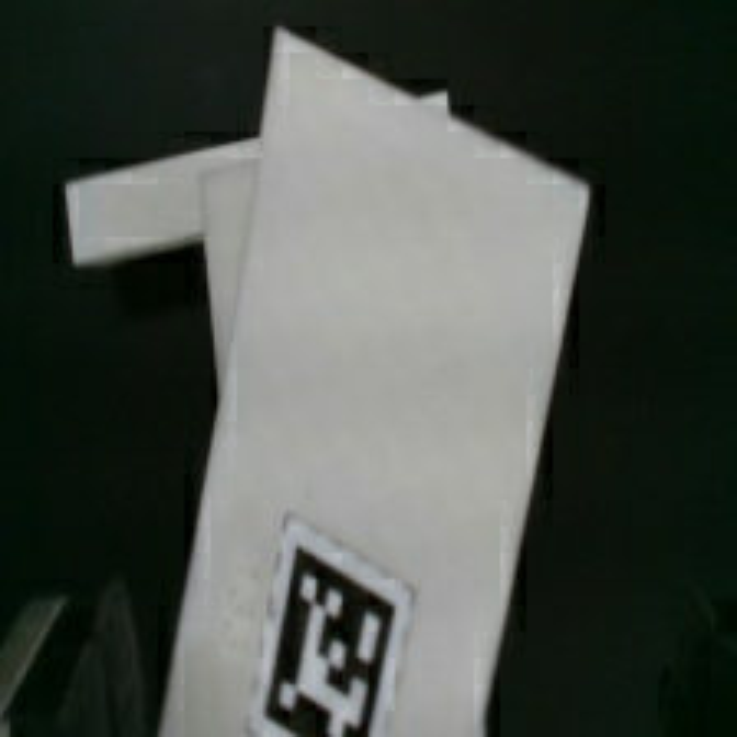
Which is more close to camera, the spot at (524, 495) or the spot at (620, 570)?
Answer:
the spot at (524, 495)
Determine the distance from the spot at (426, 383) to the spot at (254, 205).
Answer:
3.7cm
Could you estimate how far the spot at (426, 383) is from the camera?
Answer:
9.6cm
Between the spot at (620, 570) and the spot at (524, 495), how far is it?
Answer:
20.7cm
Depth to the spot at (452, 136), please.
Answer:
9.4cm
